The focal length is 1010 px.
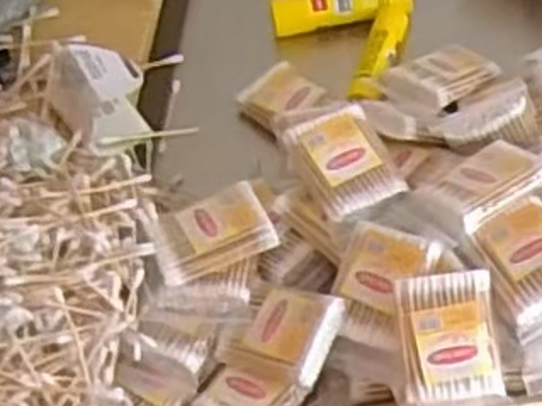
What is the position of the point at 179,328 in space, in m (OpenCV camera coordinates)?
(-0.054, 0.075, 0.610)

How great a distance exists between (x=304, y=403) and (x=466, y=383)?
0.10 m

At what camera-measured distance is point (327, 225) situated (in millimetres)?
627

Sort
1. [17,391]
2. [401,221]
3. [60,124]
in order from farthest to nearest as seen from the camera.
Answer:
1. [60,124]
2. [401,221]
3. [17,391]

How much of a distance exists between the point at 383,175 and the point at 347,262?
2.60 inches

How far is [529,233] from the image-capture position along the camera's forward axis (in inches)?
22.91

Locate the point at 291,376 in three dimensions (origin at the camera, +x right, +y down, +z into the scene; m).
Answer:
(0.012, 0.099, 0.576)

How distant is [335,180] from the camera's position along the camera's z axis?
2.066ft

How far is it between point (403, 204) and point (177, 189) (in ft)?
0.55

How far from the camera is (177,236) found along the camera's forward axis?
62.4 centimetres

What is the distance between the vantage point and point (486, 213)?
1.929ft

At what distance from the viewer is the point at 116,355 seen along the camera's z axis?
0.59 meters

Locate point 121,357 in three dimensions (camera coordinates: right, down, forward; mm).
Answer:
(-88, 92, 608)

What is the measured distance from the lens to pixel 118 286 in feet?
1.94

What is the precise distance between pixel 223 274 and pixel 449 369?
148mm

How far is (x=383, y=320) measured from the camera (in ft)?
1.93

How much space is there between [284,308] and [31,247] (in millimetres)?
146

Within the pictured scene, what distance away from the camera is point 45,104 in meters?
0.70

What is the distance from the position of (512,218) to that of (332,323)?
126 millimetres

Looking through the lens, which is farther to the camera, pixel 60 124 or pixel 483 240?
pixel 60 124

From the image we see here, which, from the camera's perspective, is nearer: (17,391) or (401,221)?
(17,391)

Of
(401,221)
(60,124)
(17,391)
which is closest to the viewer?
(17,391)
